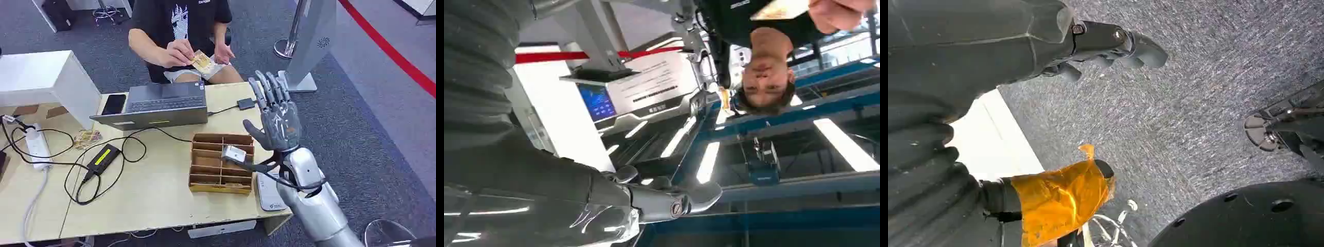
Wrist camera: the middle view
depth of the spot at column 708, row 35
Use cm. 186.4 cm.
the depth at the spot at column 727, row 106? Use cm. 207.5 cm.
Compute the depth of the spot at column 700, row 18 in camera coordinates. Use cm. 187.0 cm.
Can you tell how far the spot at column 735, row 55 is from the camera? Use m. 1.827 m.
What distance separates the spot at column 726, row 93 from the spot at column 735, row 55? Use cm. 32.9 cm.
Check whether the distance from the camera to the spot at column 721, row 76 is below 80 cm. No.
